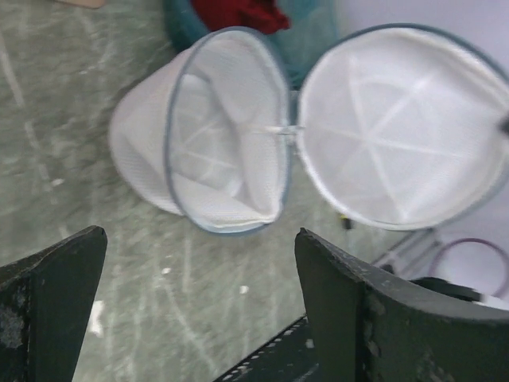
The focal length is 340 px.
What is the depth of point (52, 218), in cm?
31.8
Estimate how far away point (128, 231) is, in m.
0.354
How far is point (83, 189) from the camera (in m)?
0.337
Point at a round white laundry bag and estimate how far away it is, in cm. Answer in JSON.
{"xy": [409, 99], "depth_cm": 22.5}
